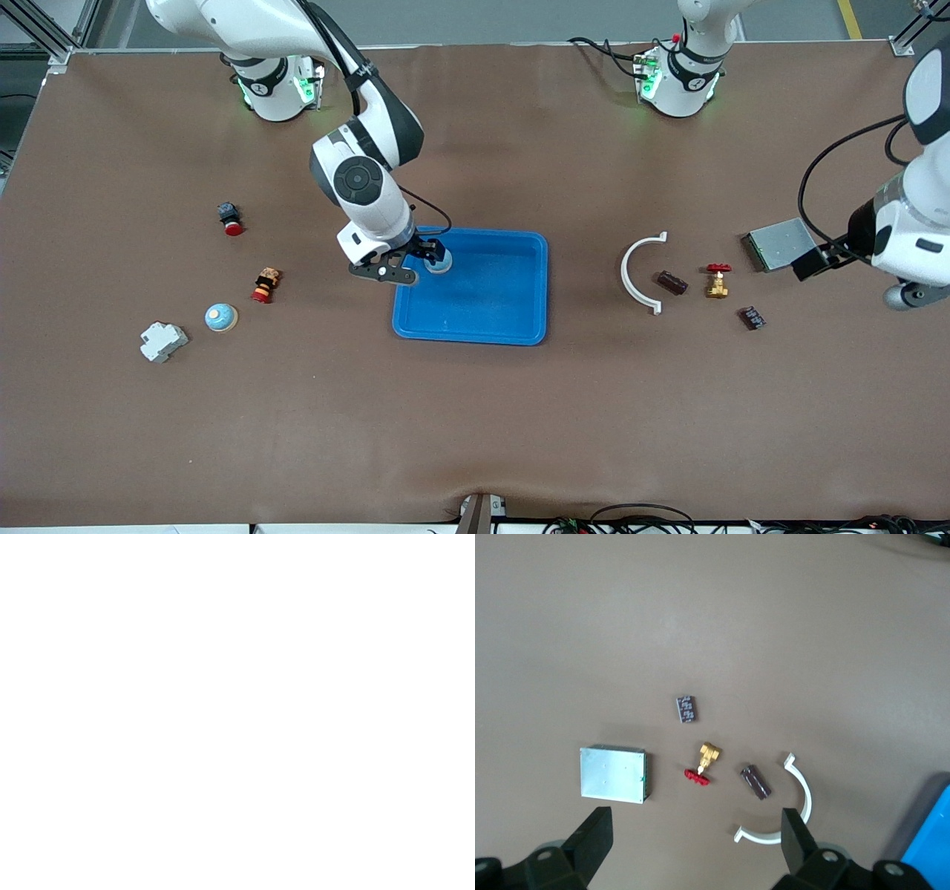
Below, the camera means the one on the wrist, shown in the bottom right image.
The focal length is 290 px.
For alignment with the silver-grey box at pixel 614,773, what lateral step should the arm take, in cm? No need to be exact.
Left by 18 cm
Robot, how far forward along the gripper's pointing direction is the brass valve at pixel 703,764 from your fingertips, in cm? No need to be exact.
Approximately 36 cm
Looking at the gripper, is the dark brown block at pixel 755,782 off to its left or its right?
Right
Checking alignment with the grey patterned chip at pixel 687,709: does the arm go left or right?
Left
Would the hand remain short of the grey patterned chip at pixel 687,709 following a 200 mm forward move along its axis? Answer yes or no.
Yes
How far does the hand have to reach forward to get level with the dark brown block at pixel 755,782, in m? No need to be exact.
Approximately 0.36 m
